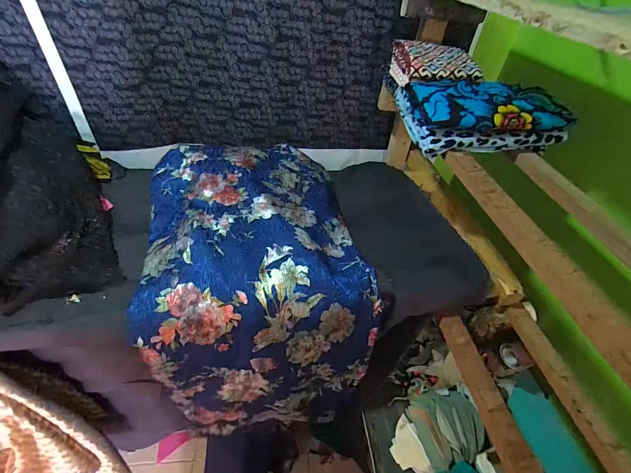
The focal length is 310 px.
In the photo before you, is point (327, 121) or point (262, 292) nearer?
point (262, 292)

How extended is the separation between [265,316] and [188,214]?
254mm

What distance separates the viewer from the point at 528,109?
56.3cm

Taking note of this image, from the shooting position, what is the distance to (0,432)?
0.544 metres

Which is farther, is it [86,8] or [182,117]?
[182,117]

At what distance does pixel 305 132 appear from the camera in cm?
96.9

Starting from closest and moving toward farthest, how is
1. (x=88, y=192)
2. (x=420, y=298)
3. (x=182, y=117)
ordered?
1. (x=420, y=298)
2. (x=88, y=192)
3. (x=182, y=117)

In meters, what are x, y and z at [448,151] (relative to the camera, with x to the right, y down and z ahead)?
(0.241, -0.154, 0.564)

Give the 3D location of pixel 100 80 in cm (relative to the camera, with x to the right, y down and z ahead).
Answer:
(-53.9, -38.9, 78.2)

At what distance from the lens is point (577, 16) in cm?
35.4

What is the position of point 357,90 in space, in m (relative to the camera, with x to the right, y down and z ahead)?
(0.123, -0.424, 0.911)

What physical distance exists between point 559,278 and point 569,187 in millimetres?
241

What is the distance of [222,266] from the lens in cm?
53.1

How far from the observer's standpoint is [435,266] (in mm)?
607

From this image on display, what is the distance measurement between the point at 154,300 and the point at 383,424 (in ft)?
2.309

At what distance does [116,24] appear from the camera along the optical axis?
2.375ft

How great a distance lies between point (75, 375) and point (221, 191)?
0.488 m

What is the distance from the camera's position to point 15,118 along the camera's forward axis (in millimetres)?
648

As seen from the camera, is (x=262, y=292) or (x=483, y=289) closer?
(x=262, y=292)

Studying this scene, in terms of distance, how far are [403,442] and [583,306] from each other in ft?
1.523

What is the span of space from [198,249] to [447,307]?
0.474m

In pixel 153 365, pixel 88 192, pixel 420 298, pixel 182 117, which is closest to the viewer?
pixel 153 365

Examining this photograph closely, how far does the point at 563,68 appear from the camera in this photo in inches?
29.01
